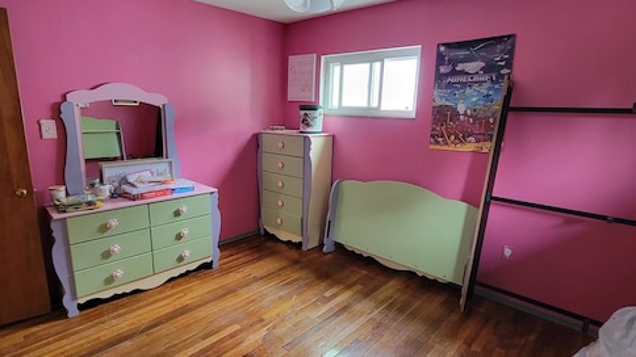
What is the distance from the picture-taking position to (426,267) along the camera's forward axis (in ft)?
8.30

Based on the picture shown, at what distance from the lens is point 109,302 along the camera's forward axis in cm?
222

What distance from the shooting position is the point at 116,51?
2.31m

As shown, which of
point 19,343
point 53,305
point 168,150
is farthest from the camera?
point 168,150

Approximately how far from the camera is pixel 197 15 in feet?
8.83

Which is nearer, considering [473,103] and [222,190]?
[473,103]

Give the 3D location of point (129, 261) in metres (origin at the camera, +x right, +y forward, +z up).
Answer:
(-1.25, 2.22, -0.55)

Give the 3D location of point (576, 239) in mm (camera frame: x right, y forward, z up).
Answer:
(1506, 2044, -355)

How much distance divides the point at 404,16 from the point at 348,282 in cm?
204

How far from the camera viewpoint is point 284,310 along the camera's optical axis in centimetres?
221

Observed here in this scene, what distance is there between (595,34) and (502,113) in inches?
23.3

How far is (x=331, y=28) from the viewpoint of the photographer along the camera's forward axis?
9.83 ft

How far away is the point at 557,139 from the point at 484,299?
116cm

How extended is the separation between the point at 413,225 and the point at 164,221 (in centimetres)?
180

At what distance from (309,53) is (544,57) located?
1889 mm

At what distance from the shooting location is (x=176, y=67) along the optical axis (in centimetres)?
264

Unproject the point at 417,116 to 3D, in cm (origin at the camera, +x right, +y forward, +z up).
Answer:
(75, 259, 47)

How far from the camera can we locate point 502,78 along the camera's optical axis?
2.18m

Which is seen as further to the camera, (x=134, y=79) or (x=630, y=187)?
(x=134, y=79)

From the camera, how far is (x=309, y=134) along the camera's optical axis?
2.93 metres

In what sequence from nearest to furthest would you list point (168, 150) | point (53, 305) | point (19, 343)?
point (19, 343), point (53, 305), point (168, 150)

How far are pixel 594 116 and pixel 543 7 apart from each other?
0.69 metres
